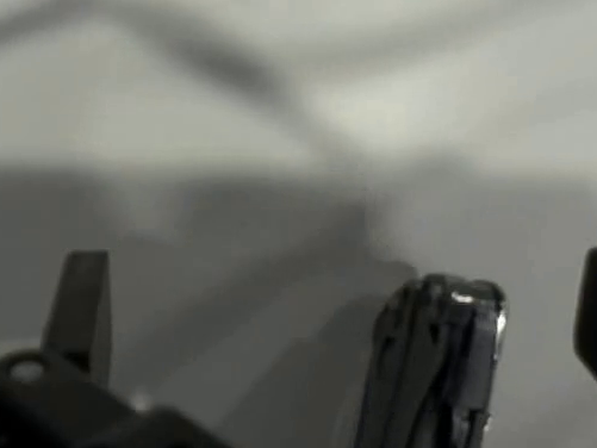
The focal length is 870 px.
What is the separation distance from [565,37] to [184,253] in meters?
0.108

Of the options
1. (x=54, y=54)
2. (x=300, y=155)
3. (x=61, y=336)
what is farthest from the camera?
(x=300, y=155)

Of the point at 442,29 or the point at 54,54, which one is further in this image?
the point at 442,29

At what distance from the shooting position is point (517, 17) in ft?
0.721

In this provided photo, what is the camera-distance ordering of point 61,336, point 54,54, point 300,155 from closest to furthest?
1. point 61,336
2. point 54,54
3. point 300,155

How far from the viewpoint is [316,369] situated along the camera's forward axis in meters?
0.220

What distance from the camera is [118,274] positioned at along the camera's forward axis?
20.1 centimetres

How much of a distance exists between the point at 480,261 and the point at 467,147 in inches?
1.15

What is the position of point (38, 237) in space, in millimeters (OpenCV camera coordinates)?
(-59, 3, 194)

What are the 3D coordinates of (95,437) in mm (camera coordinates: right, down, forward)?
(-22, 23, 94)

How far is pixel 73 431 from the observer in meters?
0.098

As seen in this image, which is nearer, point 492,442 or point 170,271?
point 170,271

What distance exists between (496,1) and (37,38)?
0.110m

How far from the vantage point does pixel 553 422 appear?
0.795ft

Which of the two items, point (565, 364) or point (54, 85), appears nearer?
point (54, 85)

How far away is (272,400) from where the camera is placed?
218 millimetres

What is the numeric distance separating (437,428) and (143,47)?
0.346 ft

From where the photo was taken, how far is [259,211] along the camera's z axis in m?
0.209

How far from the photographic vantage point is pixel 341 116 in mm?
211

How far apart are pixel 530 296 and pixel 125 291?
10.4cm

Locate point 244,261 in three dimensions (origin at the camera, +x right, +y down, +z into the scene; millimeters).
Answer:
(-13, 9, 210)

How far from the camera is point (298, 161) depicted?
209mm

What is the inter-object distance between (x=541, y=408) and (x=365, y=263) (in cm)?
6.3
